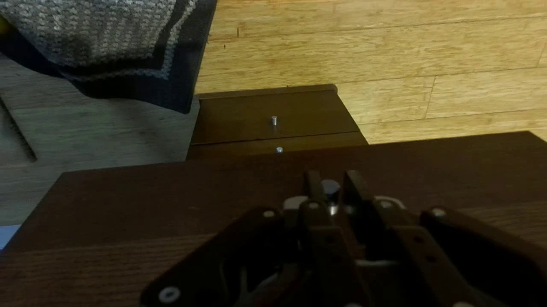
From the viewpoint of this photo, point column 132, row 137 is 872 millimetres away.
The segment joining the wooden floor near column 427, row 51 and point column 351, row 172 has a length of 737 millimetres.
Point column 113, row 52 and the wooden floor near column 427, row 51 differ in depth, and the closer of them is point column 113, row 52.
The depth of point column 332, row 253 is 92 millimetres.
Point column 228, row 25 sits 703 millimetres from the camera.
